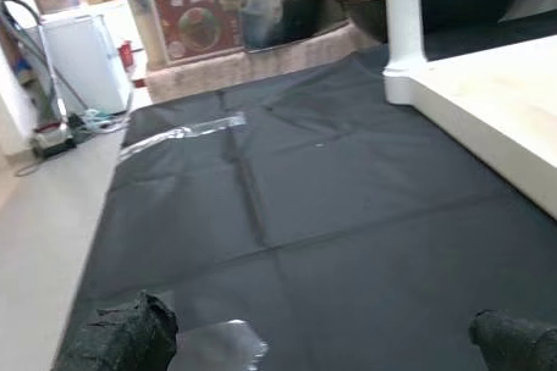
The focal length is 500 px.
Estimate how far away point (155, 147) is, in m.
0.639
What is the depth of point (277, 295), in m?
0.323
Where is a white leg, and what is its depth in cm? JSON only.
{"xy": [404, 12], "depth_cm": 59.1}
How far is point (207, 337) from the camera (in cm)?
30.0
